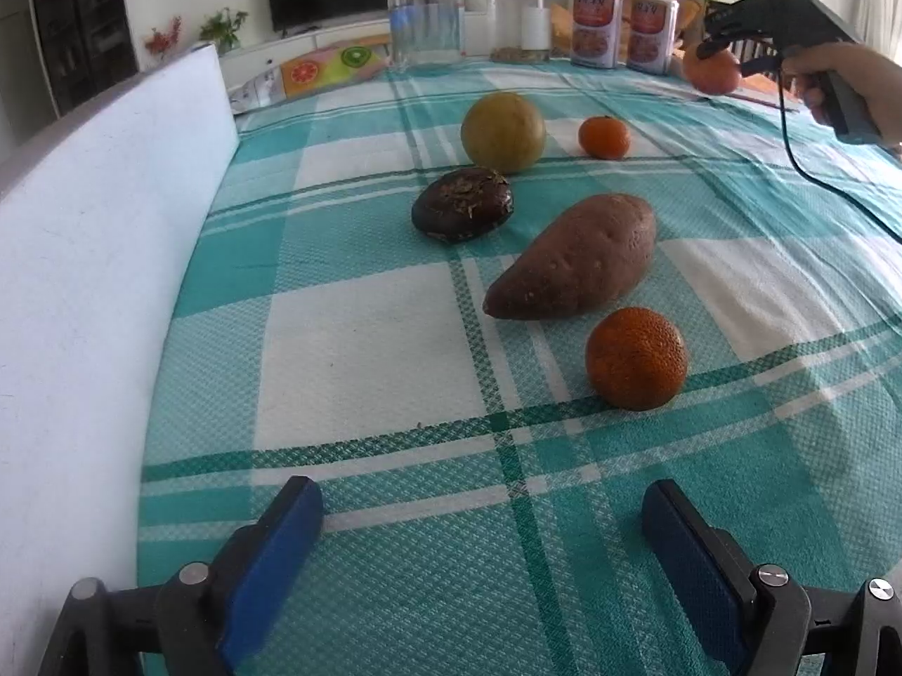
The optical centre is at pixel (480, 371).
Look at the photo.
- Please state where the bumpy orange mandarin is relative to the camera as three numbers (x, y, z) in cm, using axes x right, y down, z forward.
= (4.6, -0.2, 11.8)
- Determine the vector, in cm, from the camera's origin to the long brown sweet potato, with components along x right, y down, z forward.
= (3.1, -3.4, 13.5)
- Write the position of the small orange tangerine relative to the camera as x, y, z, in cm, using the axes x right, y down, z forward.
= (8.1, -14.5, 24.1)
